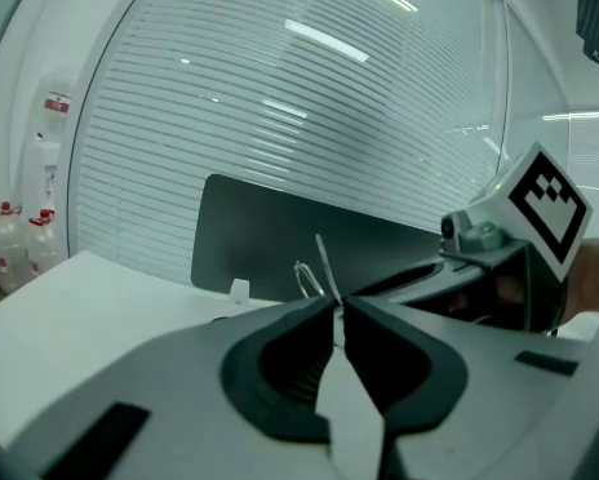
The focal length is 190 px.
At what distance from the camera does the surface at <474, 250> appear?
9.4 centimetres.
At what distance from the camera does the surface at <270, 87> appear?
31.0 centimetres.
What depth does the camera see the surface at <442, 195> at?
43.4 centimetres.
